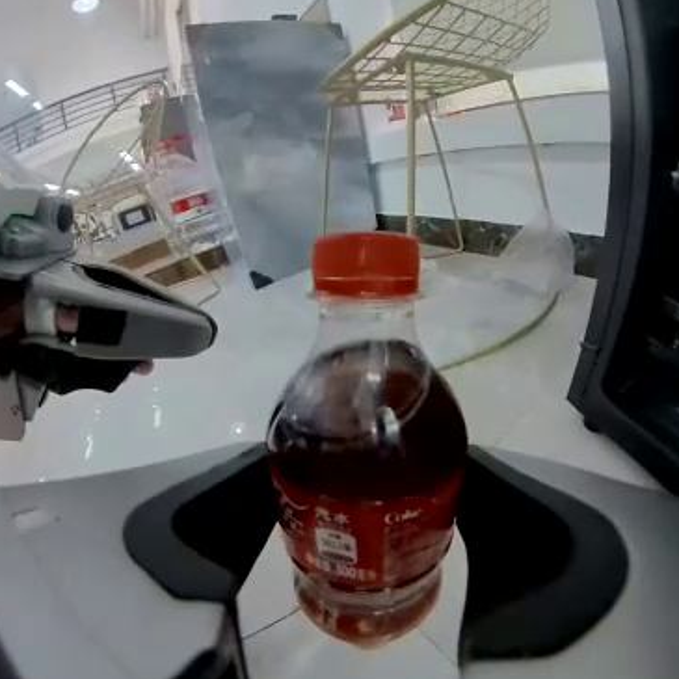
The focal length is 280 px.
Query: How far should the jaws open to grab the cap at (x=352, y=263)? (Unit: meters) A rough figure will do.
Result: That'd be about 0.02 meters.
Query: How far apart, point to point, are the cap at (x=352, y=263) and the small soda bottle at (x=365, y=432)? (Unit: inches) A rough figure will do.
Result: About 2 inches.
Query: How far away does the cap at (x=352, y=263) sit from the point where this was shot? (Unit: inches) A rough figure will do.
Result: I'd say 3 inches.
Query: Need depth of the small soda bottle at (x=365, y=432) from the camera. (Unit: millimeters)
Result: About 75 millimeters from the camera.
